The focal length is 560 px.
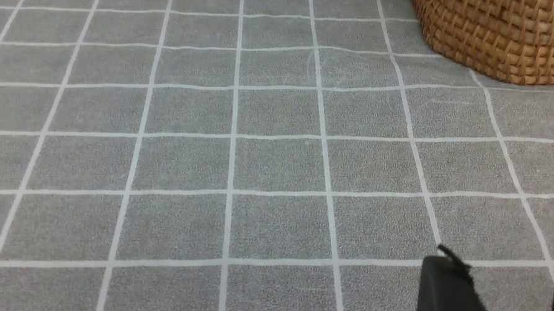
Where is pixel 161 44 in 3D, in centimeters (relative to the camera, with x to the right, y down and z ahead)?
(-7.1, -6.9, 34.9)

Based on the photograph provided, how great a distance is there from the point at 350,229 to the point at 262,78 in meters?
0.117

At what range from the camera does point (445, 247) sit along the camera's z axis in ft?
0.809

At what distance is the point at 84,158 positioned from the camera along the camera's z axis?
0.278 m

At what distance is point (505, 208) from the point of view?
266 millimetres

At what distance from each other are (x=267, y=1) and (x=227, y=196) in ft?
0.595

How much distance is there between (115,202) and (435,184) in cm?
15.3

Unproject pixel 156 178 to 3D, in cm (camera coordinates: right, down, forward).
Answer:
(-5.8, 1.1, 27.1)

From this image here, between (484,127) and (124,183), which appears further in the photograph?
(484,127)

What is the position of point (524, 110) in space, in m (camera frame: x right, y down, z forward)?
(0.142, -0.026, 0.318)

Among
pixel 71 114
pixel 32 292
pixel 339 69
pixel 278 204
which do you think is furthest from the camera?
pixel 339 69

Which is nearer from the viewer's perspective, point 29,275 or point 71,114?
point 29,275

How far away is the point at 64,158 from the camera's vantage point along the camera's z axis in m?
0.278

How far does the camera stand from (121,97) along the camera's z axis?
1.025 feet

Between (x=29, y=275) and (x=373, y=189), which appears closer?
(x=29, y=275)

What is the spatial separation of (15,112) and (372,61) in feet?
0.673

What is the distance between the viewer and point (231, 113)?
12.07 inches

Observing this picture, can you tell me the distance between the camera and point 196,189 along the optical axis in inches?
10.49

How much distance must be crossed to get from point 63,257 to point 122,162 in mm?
57

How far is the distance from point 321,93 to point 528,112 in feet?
0.387

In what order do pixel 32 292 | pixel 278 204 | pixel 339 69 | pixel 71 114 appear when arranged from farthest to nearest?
pixel 339 69, pixel 71 114, pixel 278 204, pixel 32 292

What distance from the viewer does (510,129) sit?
1.003 ft

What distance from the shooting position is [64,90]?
0.315 metres
